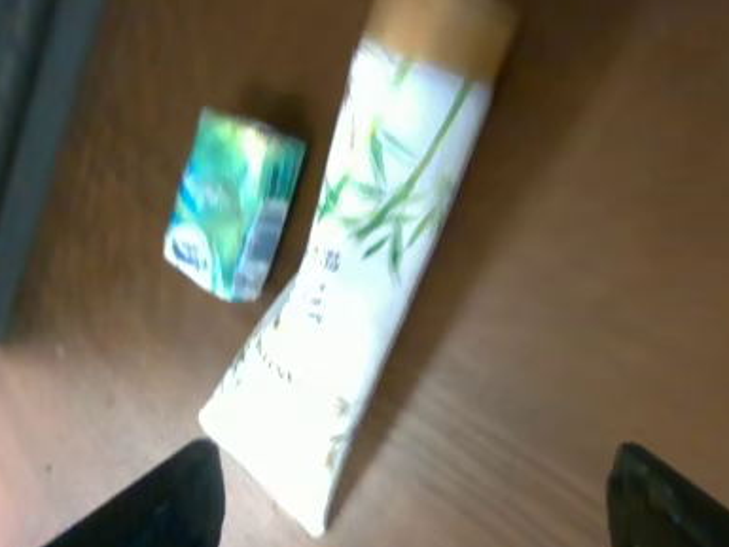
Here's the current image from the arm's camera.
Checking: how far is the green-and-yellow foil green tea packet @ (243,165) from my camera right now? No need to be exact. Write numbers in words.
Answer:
eleven inches
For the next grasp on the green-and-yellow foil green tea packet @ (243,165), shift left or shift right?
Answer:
left
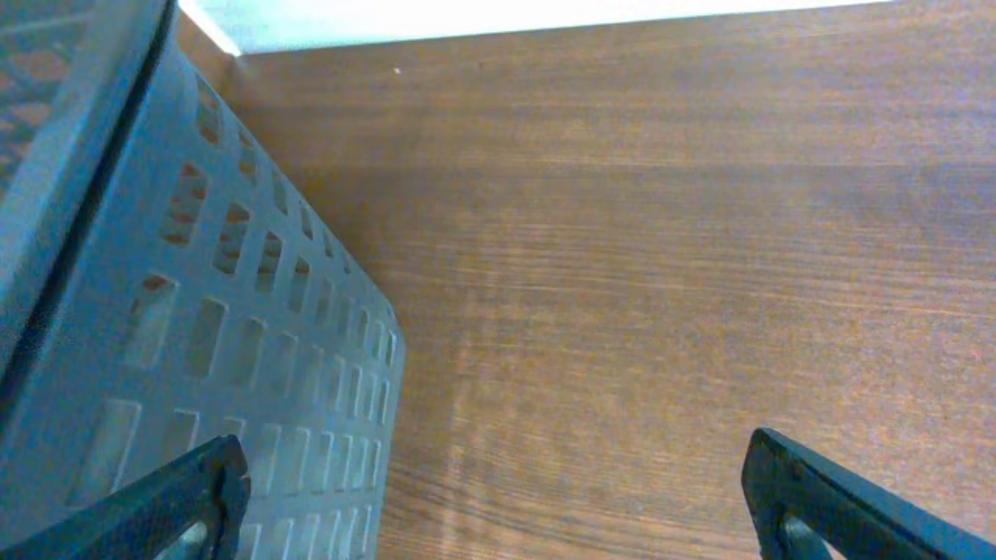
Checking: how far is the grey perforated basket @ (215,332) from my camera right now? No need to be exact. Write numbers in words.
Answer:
six inches
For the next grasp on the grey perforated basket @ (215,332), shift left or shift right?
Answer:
left
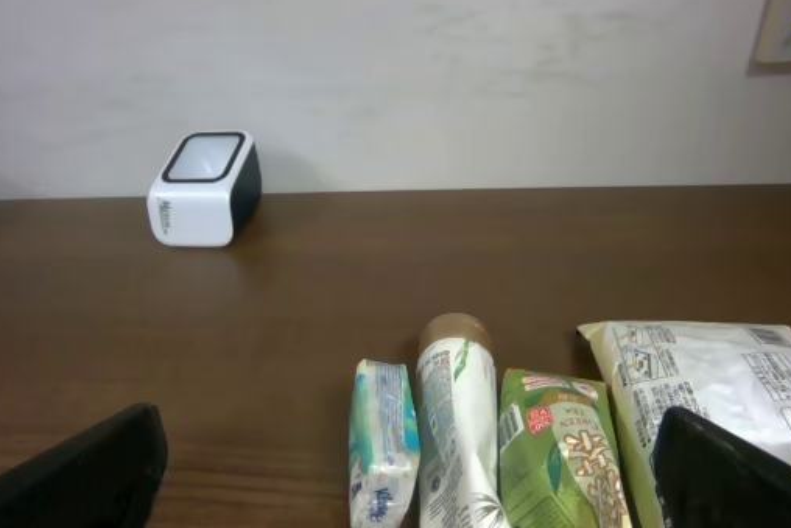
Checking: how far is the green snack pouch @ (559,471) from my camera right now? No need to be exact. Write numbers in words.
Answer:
nine inches
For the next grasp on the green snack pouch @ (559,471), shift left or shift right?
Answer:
right
